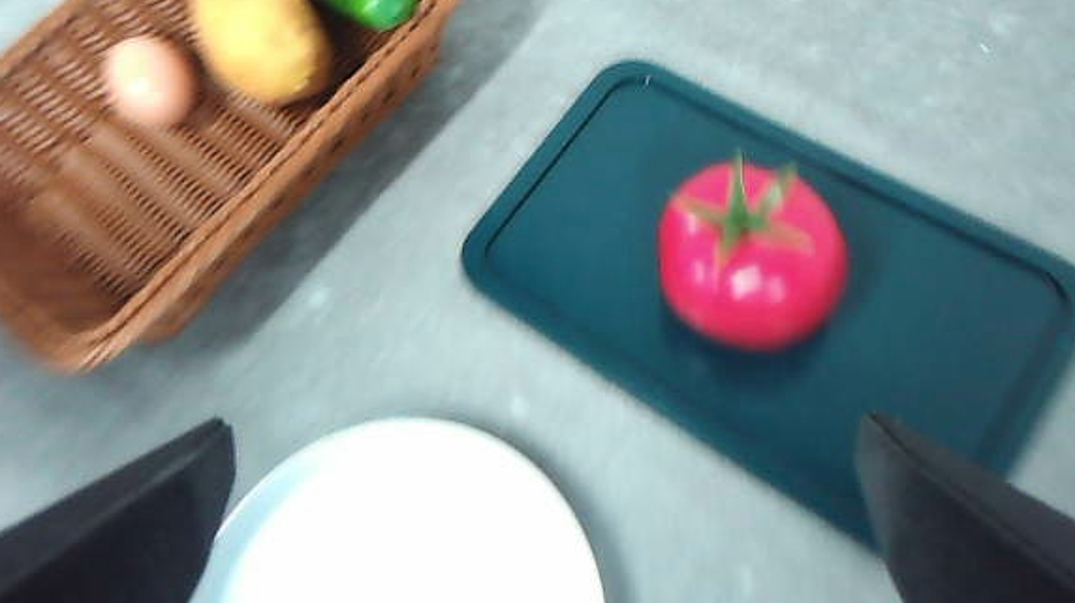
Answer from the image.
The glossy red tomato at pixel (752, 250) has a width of 76 mm.
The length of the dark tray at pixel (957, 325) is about 262 mm.
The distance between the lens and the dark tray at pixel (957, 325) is 386 mm.
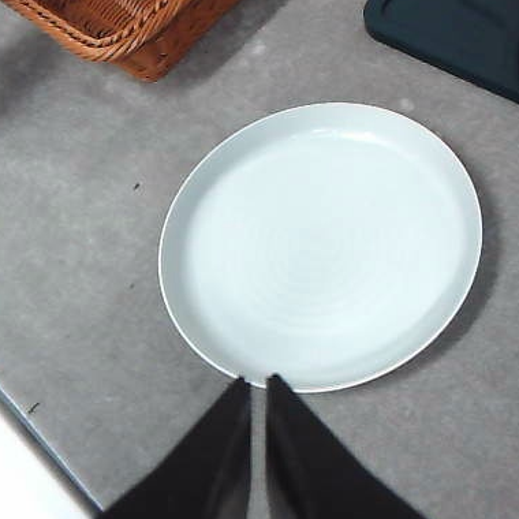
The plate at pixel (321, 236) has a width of 183 mm.
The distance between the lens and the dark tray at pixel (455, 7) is 415 mm.
